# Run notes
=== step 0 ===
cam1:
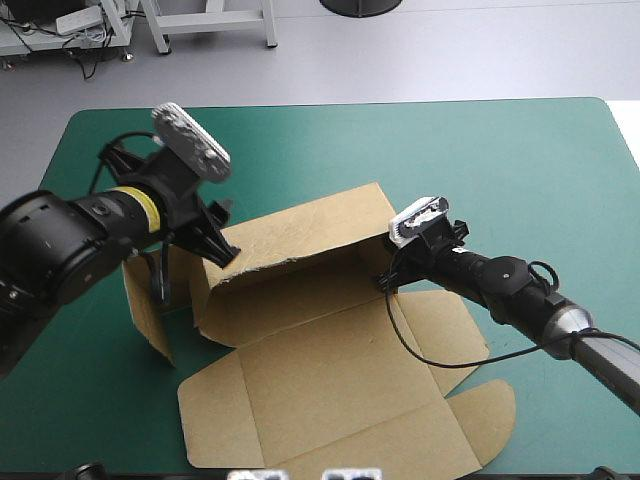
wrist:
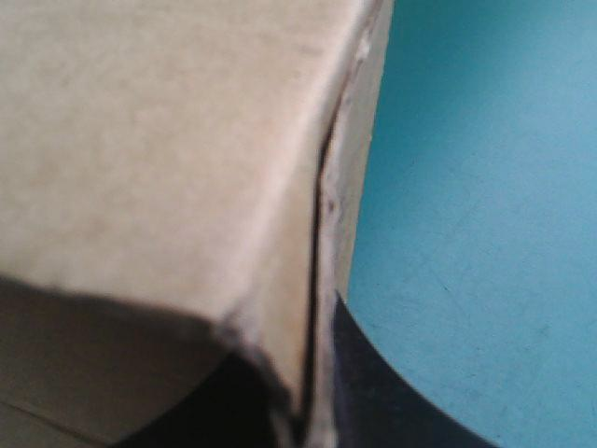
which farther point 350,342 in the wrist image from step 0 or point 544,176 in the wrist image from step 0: Point 544,176 in the wrist image from step 0
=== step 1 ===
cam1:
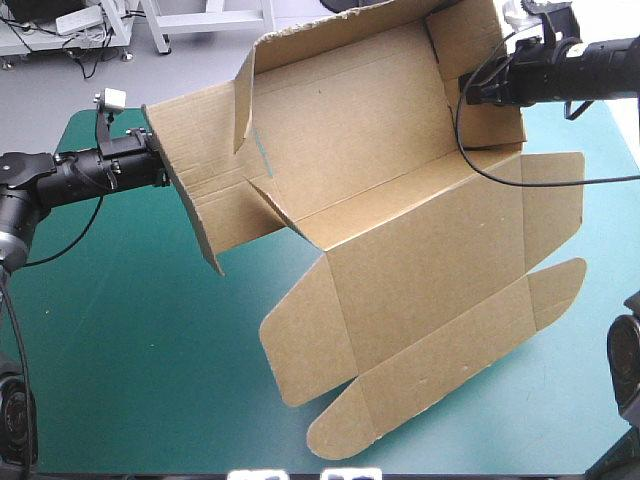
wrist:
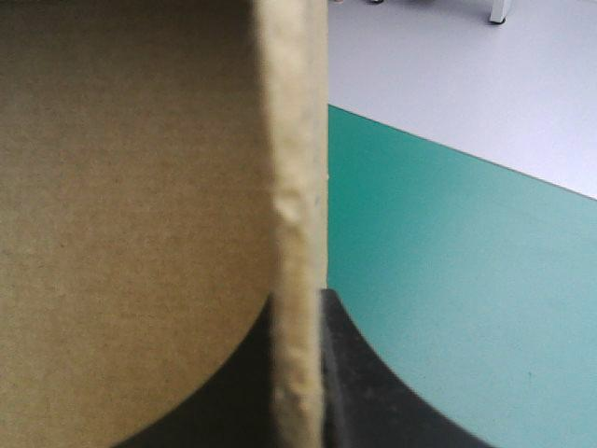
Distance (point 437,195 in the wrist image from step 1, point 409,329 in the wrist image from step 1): 0.174 m
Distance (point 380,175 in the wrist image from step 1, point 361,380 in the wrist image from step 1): 0.530 m
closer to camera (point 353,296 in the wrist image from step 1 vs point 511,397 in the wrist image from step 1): Point 511,397 in the wrist image from step 1
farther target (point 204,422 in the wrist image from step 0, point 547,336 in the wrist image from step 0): Point 547,336 in the wrist image from step 0
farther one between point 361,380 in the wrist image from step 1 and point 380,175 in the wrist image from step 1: Point 380,175 in the wrist image from step 1
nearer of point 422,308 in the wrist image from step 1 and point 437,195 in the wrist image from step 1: Point 422,308 in the wrist image from step 1
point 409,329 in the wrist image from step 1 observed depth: 0.468 m
